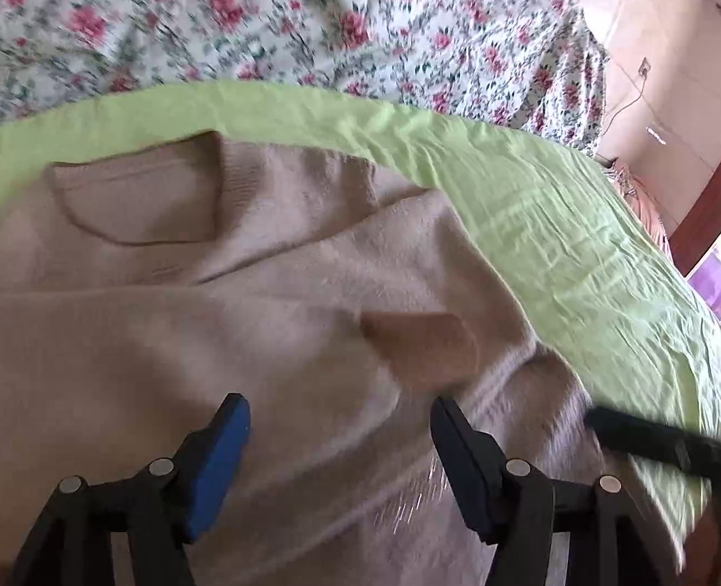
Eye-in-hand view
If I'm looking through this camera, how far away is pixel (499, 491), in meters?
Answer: Around 0.067 meters.
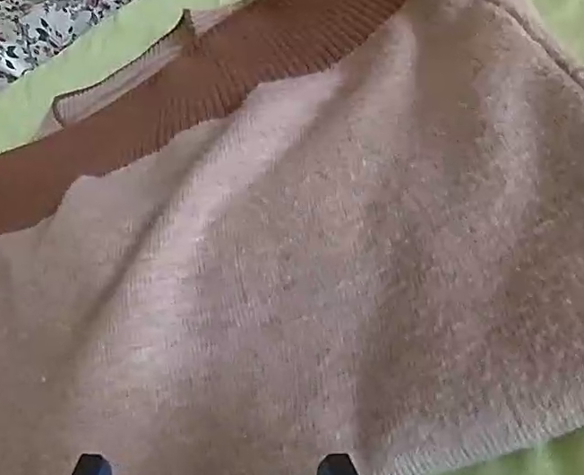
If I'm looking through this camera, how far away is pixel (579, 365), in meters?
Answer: Around 0.118 meters.
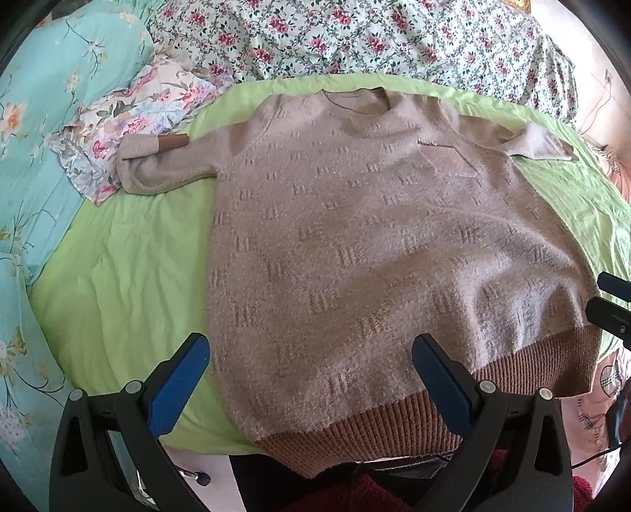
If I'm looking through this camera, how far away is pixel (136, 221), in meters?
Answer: Around 0.296 meters.
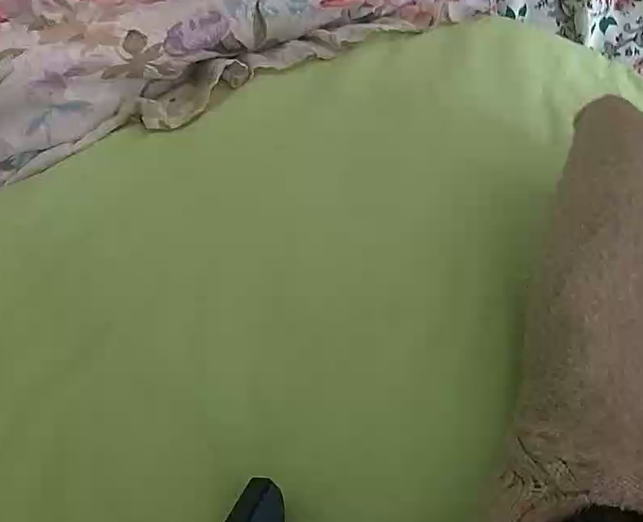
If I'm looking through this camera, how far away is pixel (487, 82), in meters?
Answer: Around 0.294 meters.
